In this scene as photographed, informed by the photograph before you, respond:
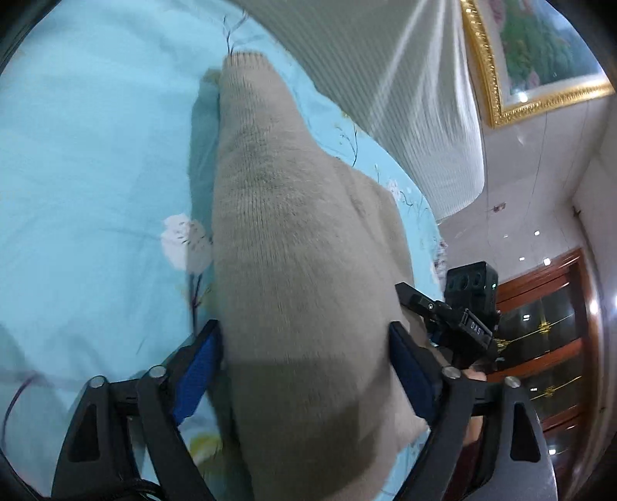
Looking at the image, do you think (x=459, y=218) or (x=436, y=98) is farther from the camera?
(x=459, y=218)

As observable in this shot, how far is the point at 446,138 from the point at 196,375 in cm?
67.4

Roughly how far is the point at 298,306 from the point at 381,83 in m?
0.415

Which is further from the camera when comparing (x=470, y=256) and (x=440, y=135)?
(x=470, y=256)

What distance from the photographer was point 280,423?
0.255 feet

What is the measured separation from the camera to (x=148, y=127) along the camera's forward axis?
0.311ft

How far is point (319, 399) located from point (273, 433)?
2.6 cm

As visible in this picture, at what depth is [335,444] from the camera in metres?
0.075

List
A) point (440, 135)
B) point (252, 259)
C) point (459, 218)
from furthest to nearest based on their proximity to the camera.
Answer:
point (459, 218) > point (440, 135) > point (252, 259)

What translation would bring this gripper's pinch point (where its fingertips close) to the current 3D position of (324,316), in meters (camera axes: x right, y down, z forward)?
(0.008, -0.013, -0.043)

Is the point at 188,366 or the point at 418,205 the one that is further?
the point at 418,205

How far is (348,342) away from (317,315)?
0.017m

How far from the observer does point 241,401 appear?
0.087m

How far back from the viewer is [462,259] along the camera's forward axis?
1.809 metres

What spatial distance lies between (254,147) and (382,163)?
15.05 inches

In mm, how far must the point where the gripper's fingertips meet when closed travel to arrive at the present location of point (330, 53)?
359

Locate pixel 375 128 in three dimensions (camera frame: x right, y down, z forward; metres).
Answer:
(0.141, -0.258, 0.413)

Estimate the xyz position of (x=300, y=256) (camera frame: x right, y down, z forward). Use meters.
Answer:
(-0.002, 0.000, 0.094)

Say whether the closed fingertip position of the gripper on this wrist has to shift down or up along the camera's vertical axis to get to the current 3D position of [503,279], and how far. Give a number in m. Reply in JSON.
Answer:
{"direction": "down", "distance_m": 0.166}

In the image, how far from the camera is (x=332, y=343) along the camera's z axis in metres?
0.085

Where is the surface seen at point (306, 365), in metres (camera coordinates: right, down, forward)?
(0.001, 0.040, 0.082)

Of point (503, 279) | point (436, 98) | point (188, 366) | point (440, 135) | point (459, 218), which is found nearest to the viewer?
point (188, 366)

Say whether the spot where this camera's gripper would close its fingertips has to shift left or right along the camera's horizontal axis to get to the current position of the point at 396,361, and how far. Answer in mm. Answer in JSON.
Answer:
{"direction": "right", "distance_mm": 42}

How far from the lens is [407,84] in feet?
1.048

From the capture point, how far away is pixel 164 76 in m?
0.100

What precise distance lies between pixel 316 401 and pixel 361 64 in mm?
420

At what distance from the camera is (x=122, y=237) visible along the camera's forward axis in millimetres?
80
